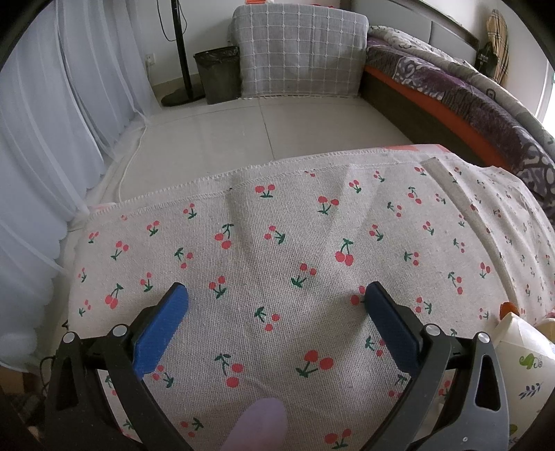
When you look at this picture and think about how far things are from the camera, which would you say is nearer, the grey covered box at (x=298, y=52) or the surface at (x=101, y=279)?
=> surface at (x=101, y=279)
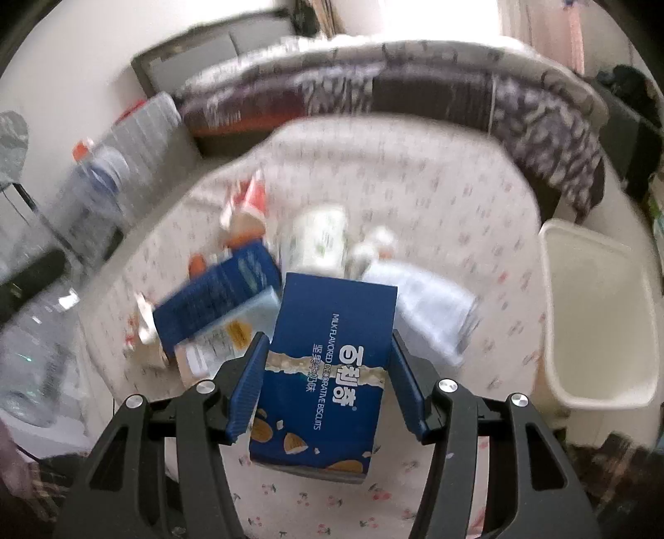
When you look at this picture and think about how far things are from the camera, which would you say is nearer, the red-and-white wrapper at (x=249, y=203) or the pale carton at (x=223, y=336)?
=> pale carton
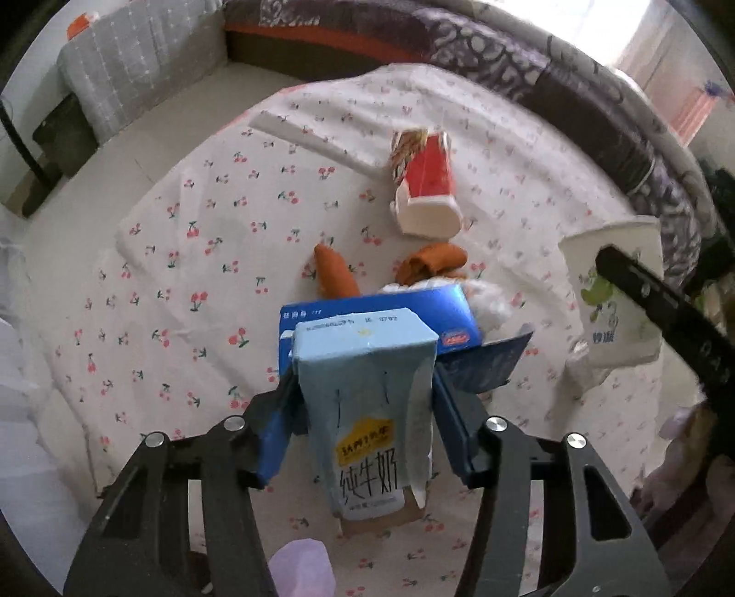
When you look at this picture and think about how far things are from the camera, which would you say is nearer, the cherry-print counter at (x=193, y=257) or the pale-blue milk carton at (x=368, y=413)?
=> pale-blue milk carton
